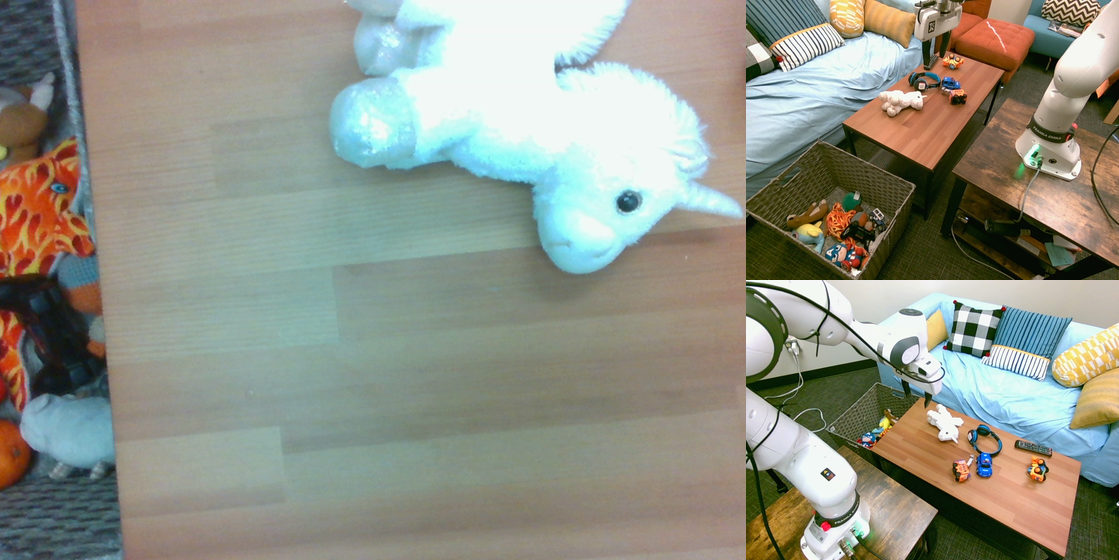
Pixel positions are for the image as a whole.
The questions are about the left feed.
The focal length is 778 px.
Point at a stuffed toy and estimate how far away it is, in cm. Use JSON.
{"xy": [528, 116], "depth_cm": 39.1}
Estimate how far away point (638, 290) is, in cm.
44.5
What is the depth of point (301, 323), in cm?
45.1
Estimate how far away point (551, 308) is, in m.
0.447
